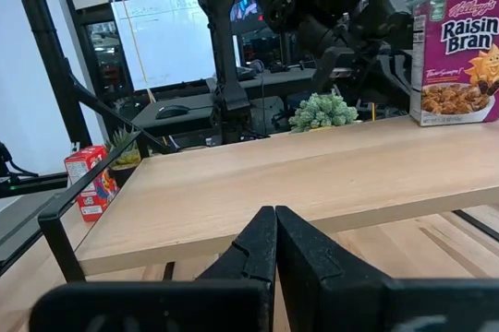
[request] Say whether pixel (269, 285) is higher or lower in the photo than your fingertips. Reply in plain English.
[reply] In the photo, pixel (269, 285) appears lower than the fingertips.
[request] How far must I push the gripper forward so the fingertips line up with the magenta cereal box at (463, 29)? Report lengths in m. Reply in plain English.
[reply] To be level with the magenta cereal box at (463, 29), the gripper must still advance 0.221 m.
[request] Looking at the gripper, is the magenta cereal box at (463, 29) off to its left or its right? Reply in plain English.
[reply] For alignment with the magenta cereal box at (463, 29), the direction of travel is right.
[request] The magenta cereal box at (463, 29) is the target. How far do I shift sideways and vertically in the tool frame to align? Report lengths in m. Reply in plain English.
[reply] The alignment correction needed for the magenta cereal box at (463, 29) in the end effector's frame is 0.200 m to the right and 0.080 m up.
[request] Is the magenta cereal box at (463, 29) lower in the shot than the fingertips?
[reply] No.
